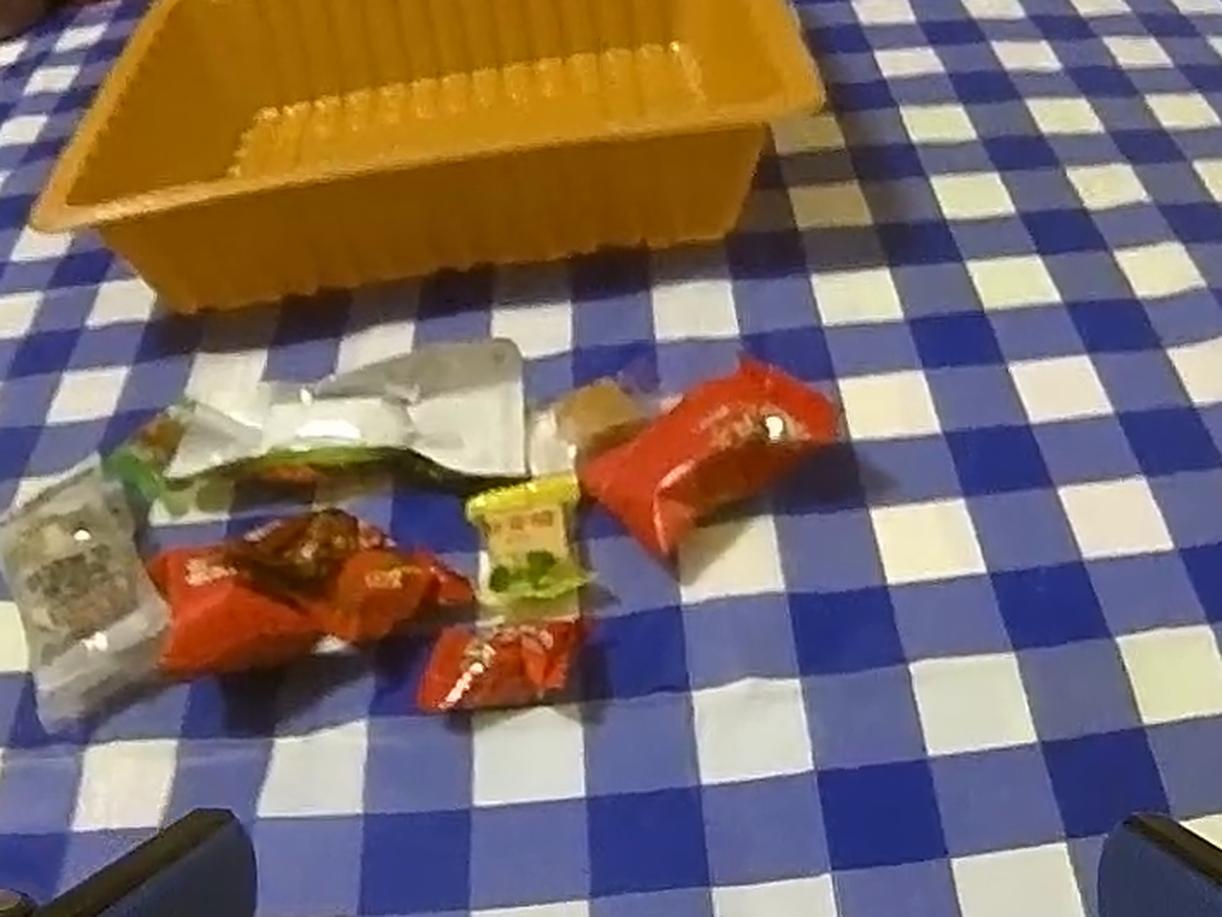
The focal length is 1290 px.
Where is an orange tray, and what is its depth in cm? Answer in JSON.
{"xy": [552, 87], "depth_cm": 55.4}
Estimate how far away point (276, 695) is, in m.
0.331
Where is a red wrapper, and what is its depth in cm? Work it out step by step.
Location: (752, 421)
Edges: (617, 519), (799, 383)
Apparent size = √((799 − 617)² + (519 − 383)²) = 227 px
Actual size ≈ 6.4 cm
Depth = focal length × actual size ÷ apparent size = 1290 × 6.4 ÷ 227 = 36.4 cm
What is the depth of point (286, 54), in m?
0.555
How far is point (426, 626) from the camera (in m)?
0.344
